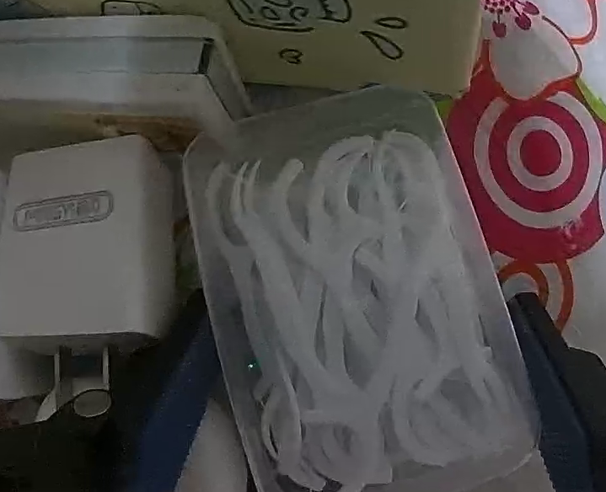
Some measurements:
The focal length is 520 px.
Find a flat white case. Give the pixel, then the depth in millimetres. It may not be in the frame, in which case answer 'skip'.
<32, 79>, 96 millimeters

